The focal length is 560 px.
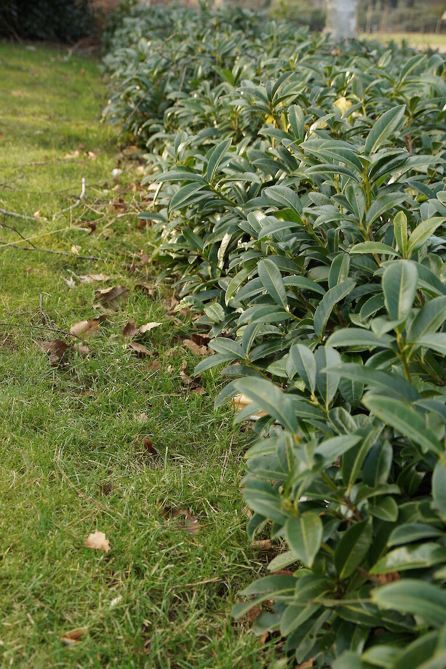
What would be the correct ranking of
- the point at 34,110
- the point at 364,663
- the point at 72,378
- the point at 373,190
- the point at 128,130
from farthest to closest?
the point at 34,110 > the point at 128,130 > the point at 72,378 > the point at 373,190 > the point at 364,663

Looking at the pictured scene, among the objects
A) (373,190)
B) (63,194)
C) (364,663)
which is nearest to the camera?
(364,663)

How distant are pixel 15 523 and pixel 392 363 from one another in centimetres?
119

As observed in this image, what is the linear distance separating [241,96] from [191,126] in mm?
957

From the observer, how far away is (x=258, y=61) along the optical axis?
11.7 feet

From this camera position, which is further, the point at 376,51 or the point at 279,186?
the point at 376,51

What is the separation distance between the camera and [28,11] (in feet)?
39.6

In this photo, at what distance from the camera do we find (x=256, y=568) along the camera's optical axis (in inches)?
64.5

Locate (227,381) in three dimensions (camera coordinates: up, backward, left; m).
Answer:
(-0.20, -2.36, -0.02)

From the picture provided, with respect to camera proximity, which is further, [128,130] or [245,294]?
[128,130]

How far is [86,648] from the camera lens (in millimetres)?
1354

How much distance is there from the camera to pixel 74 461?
1925 mm

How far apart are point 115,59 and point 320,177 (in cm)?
425

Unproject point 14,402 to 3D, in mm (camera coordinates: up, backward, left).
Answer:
(-259, -2107, 790)

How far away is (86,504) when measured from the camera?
5.78ft

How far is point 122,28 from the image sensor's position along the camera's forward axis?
9648mm

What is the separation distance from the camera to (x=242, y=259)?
2.04 meters

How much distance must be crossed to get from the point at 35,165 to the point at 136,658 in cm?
405

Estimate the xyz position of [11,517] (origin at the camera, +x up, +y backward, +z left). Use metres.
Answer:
(-0.55, -1.68, 0.64)

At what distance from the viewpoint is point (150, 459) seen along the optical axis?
200cm

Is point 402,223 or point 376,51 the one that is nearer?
point 402,223

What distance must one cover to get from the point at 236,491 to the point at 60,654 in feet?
2.38

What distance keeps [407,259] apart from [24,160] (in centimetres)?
396
